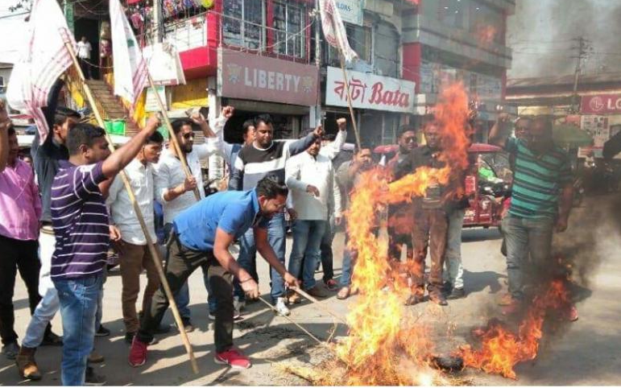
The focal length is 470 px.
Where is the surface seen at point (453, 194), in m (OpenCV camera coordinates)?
(1.32, 0.00, 4.30)

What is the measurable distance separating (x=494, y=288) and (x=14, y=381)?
3960 mm

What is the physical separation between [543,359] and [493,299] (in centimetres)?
100

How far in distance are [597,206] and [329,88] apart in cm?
247

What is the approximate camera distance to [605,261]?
411 centimetres

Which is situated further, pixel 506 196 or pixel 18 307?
pixel 506 196

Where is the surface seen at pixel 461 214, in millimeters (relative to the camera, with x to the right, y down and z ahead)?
(1435, 195, 4443)

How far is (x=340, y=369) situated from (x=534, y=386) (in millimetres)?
1188

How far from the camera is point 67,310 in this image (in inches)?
98.5

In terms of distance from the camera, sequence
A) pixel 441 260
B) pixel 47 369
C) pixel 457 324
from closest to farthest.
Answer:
pixel 47 369 → pixel 457 324 → pixel 441 260

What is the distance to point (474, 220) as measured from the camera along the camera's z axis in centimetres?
640

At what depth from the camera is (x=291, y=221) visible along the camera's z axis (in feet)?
14.1

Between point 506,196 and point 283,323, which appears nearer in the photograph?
point 283,323

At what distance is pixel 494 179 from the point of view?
6.01 metres

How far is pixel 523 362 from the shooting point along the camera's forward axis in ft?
10.0

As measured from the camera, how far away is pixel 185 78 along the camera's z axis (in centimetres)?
444

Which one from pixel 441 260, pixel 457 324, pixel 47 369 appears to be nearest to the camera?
pixel 47 369

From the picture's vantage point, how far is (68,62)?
3.23 meters

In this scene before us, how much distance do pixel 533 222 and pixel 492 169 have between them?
202 centimetres

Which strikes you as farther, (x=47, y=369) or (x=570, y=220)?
(x=570, y=220)

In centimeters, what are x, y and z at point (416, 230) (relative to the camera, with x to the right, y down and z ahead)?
(98, 34, 433)

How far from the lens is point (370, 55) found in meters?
4.25

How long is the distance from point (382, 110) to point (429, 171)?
0.68 meters
